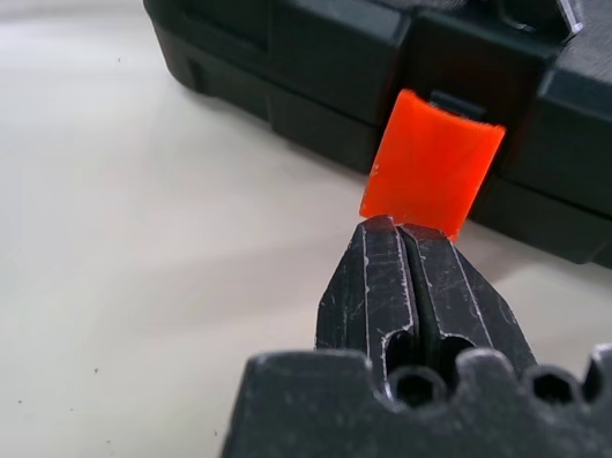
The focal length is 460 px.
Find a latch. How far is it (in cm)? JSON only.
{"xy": [433, 166], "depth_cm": 11.2}
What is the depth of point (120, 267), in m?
0.126
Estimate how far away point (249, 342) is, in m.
0.118
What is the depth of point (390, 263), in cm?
7.2
